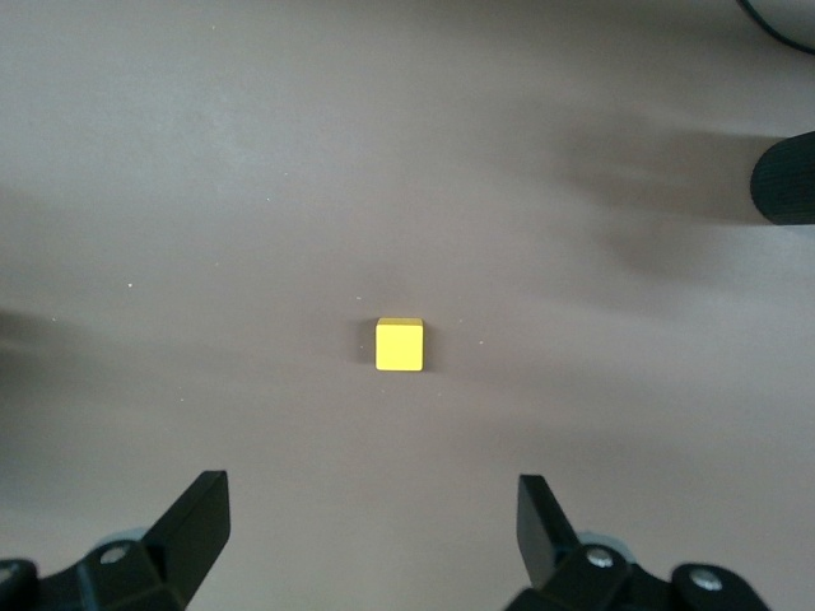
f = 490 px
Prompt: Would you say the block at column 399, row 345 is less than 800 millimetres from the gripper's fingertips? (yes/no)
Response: Yes.

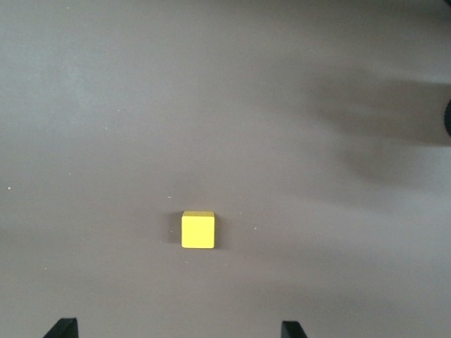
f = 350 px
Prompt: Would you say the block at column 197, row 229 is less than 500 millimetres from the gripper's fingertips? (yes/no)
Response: Yes.

